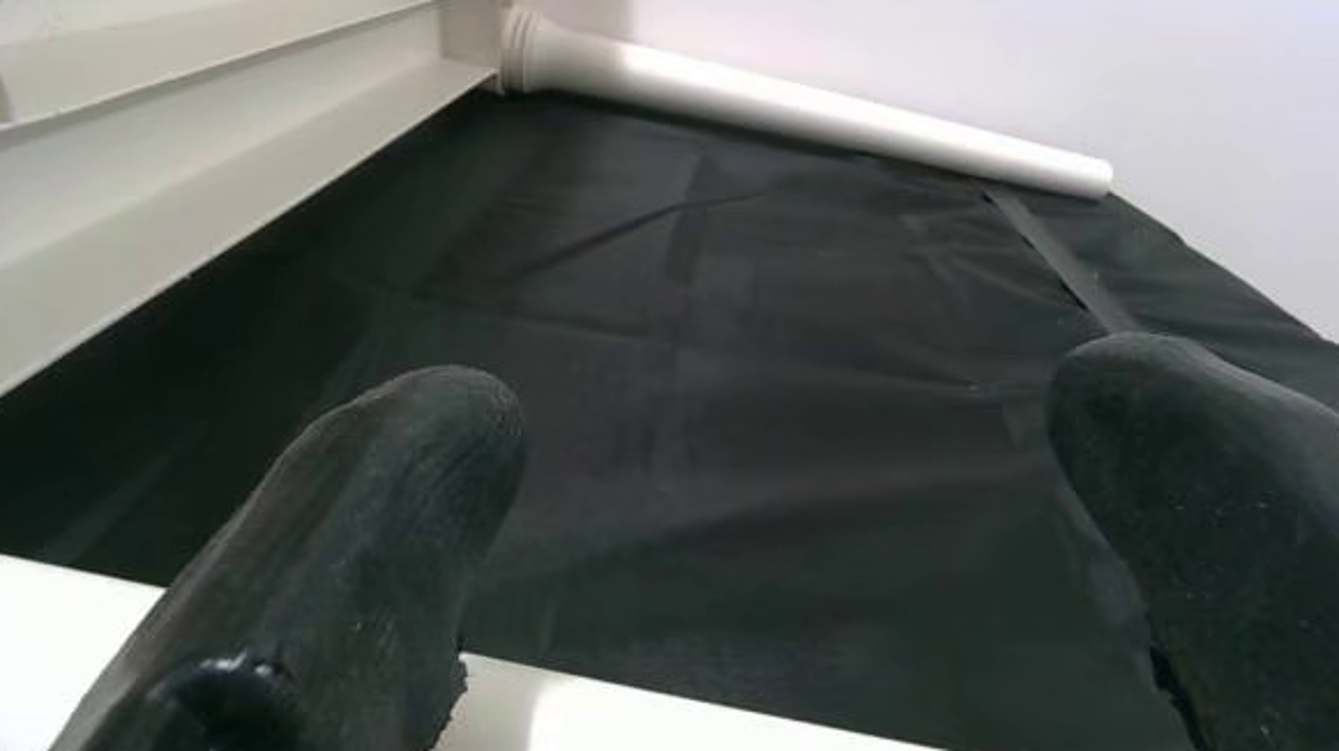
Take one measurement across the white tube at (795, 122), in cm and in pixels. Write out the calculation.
Actual size ≈ 34.5 cm
Opposite edges: (505, 46), (1073, 195)
Size in the image = √((1073 − 505)² + (195 − 46)²) = 587 px
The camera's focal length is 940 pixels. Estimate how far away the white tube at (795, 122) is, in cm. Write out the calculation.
Distance from the camera = focal length × actual size / size in the image = 940 × 34.5 / 587 = 55.2 cm
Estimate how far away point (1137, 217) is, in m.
0.522
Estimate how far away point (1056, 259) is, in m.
0.440
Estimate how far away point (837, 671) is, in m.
0.169
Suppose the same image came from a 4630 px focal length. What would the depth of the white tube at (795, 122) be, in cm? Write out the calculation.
Distance from the camera = focal length × actual size / size in the image = 4630 × 34.5 / 587 = 272.1 cm
